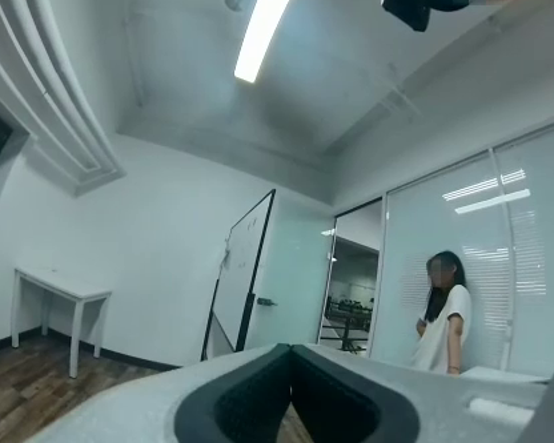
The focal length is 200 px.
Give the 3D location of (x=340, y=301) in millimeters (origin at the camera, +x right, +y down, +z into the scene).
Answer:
(903, 1133, 2634)

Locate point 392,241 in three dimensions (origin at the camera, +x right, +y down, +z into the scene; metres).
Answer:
(1.128, 0.176, 1.791)

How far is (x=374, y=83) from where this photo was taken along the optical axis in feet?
6.47

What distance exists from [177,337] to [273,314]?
114.0 cm

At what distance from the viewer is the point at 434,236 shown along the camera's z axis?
1.41m

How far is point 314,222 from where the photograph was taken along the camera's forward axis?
278.2 centimetres

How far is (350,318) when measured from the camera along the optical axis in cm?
242.2

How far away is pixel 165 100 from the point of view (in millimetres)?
2575

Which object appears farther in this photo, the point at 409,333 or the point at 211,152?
the point at 211,152

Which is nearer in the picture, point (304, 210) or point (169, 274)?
point (169, 274)

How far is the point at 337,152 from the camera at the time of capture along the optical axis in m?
3.34

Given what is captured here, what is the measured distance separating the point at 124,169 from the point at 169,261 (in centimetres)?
122.0

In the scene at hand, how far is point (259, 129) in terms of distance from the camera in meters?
2.97

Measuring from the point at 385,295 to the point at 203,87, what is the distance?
3267mm

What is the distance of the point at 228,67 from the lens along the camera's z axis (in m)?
2.10

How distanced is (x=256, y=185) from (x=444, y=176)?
82.42 inches

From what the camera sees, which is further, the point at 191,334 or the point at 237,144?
the point at 237,144

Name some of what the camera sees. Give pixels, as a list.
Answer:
- whiteboard (240, 290)
